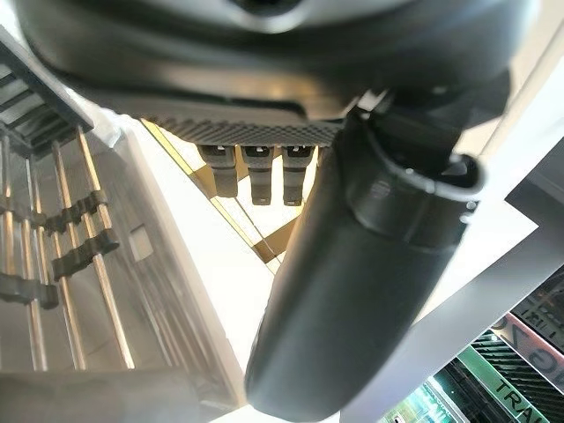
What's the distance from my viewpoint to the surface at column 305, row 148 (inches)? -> Approx. 4.5 in.
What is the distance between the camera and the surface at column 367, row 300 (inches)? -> Approx. 2.4 in.
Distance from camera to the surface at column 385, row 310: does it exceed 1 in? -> Yep.
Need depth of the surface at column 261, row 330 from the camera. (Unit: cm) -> Approx. 8.1 cm.
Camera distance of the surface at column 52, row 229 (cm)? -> Approx. 26.0 cm.
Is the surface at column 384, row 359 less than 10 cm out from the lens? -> Yep.
